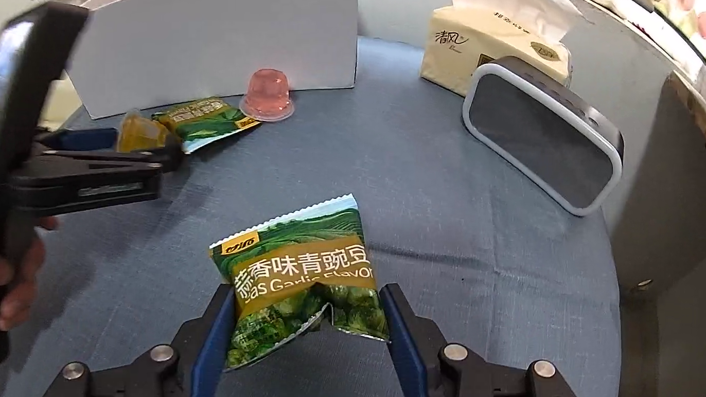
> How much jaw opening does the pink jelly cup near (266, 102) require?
0.041 m or so.
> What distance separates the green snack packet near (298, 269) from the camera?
0.112 m from the camera.
